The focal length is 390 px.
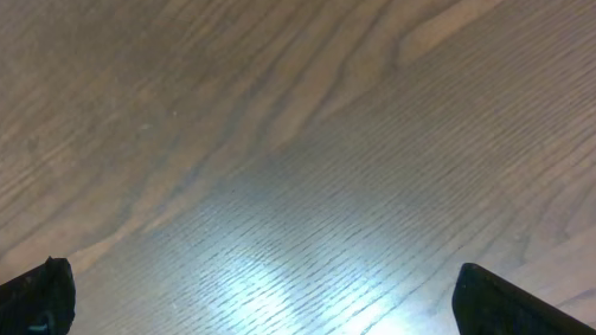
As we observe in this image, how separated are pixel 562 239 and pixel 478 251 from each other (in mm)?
63

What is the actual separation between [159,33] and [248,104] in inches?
3.06

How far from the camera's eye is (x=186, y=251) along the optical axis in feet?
0.951

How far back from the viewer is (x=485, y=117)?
0.282m

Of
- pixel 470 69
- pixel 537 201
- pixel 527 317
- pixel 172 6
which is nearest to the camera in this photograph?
pixel 527 317

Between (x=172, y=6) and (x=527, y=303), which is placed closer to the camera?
(x=527, y=303)

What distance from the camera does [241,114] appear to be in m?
0.269

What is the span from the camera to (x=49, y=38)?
0.246 m

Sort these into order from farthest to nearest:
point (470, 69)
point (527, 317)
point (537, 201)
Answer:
1. point (537, 201)
2. point (470, 69)
3. point (527, 317)

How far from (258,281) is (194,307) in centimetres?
5.6

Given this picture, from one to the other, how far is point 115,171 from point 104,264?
76 mm

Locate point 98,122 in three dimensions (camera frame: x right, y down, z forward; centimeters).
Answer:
(-14.3, -3.2, 26.2)

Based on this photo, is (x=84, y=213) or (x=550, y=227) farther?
(x=550, y=227)

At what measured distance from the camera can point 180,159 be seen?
0.273 meters

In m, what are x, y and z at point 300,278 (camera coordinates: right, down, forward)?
(0.001, 0.086, 0.302)

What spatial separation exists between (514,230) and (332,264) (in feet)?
0.456

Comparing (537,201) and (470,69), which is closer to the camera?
(470,69)

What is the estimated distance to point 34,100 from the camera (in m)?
0.255

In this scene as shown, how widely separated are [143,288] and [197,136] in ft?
0.422

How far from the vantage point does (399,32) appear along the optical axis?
264 mm

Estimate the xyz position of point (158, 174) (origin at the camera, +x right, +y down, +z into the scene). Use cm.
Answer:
(-10.3, 0.5, 27.4)

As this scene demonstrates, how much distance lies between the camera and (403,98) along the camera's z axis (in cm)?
27.5

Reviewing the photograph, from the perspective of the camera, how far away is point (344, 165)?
28.3cm
